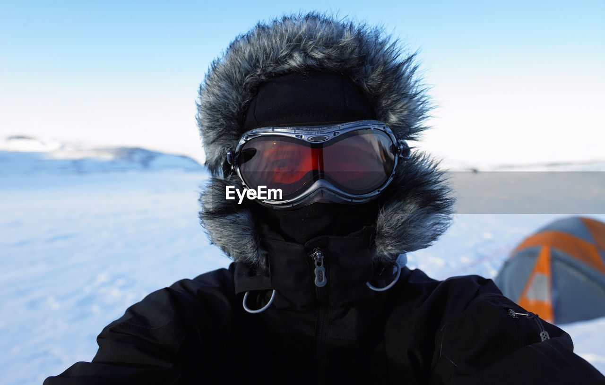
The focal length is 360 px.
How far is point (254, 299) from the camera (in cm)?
38.8
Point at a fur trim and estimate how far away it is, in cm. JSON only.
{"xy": [380, 88], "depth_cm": 40.7}
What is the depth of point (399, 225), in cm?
37.5
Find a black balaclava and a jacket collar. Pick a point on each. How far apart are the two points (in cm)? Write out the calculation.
Black balaclava: pixel (311, 111), depth ≈ 38.1 cm
Jacket collar: pixel (301, 269), depth ≈ 35.9 cm
Offset in the image plane ≈ 16.4 cm
Depth offset = 38.1 - 35.9 = 2.2 cm
Straight-line distance = √(offset in the image plane² + depth offset²) = √(16.4² + 2.2²) = 16.5 cm
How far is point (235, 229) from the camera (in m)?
0.383
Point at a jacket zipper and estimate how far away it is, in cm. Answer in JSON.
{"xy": [321, 316], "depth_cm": 37.2}
